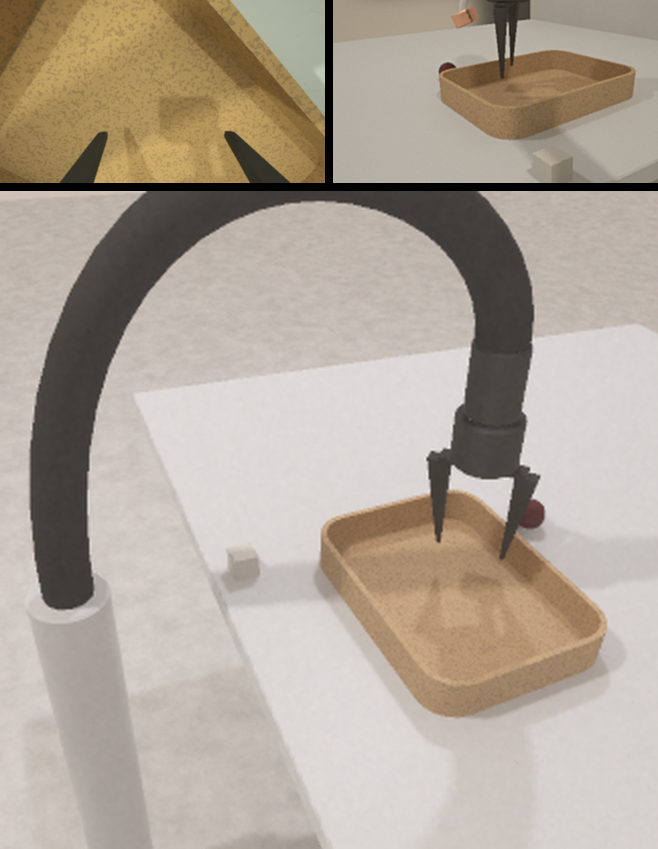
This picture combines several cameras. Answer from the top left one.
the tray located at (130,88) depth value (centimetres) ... 13
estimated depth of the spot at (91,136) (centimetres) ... 14
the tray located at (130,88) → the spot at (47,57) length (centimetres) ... 6
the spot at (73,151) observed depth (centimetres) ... 15
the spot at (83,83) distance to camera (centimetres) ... 12
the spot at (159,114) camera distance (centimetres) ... 14
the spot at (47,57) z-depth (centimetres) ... 11
